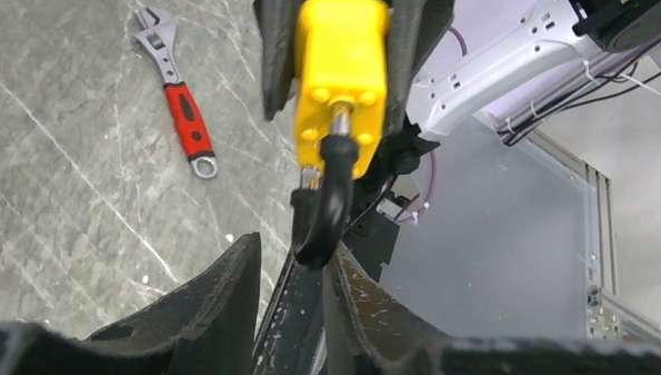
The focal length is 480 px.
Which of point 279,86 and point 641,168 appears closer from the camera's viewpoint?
point 279,86

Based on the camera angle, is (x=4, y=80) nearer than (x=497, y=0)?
Yes

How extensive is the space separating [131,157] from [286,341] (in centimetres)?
27.3

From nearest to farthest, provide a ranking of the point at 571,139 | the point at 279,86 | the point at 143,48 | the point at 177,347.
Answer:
the point at 177,347 < the point at 279,86 < the point at 143,48 < the point at 571,139

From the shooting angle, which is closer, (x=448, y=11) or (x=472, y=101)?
(x=448, y=11)

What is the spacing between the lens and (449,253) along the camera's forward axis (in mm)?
714

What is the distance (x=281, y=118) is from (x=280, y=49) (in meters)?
0.537

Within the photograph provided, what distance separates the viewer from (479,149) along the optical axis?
2.817ft

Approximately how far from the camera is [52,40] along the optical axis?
1.821 feet

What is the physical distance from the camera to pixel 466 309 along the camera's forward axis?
2.241 ft

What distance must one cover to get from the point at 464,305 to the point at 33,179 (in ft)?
1.851

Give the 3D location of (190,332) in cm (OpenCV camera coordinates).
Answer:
(-2.2, 2.3, 7.4)

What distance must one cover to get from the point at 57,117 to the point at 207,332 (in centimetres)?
53.4

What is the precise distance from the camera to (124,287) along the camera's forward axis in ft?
1.567

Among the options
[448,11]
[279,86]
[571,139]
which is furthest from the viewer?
[571,139]

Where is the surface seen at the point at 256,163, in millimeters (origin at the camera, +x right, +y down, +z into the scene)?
(-97, -31, 619)

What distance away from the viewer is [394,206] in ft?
2.279

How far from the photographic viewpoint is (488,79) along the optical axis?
0.507 meters

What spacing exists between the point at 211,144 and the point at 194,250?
135mm

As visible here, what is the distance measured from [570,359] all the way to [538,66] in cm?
51.0

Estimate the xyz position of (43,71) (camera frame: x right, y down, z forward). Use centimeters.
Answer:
(-32.9, -13.3, 53.4)

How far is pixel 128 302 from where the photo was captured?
0.473m

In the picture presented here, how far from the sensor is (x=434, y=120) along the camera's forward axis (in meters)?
0.547
